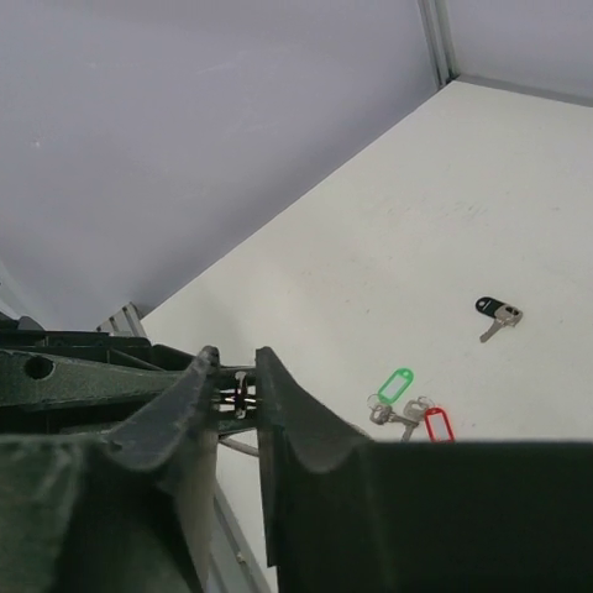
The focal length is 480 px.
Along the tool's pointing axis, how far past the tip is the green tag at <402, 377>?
7.5 inches.

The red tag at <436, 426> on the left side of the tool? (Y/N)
N.

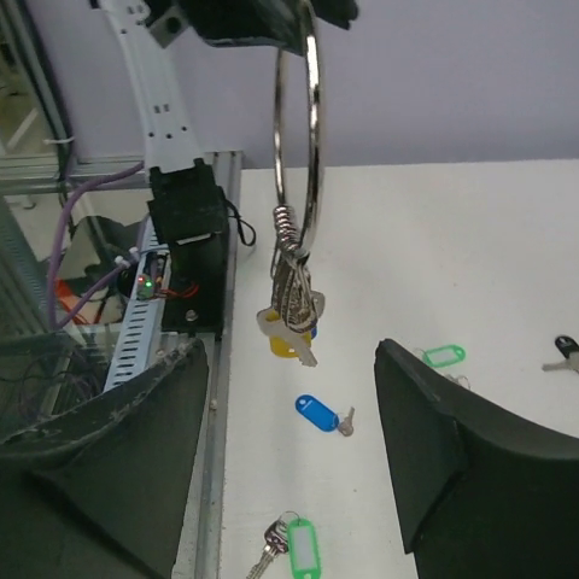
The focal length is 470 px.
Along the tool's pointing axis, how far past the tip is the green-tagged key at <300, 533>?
0.3 inches.

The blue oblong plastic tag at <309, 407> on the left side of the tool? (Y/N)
N.

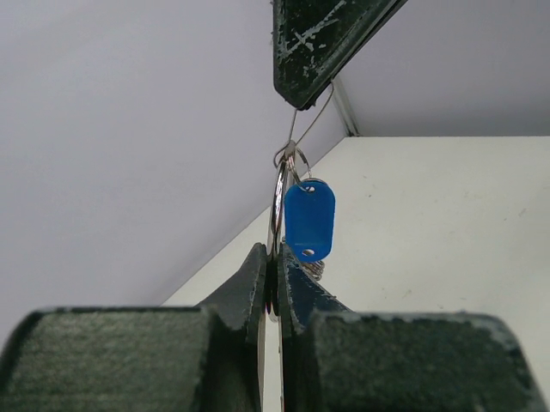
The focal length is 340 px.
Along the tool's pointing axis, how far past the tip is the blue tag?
0.6 inches.

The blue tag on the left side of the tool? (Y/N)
N.

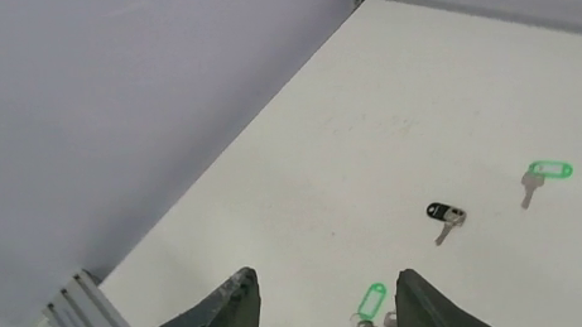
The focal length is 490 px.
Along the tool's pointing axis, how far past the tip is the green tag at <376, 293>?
8.8 inches.

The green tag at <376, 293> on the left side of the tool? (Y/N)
N.

